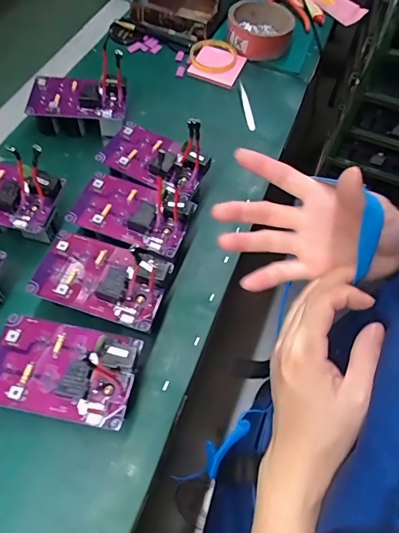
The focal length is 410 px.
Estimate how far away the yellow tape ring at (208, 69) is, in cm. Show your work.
Endpoints: (189, 55), (238, 55)
Actual size: about 8.9 cm
Apparent size = 238 - 189 = 49 px
Depth = focal length * actual size / apparent size = 410 * 8.9 / 49 = 74.5 cm
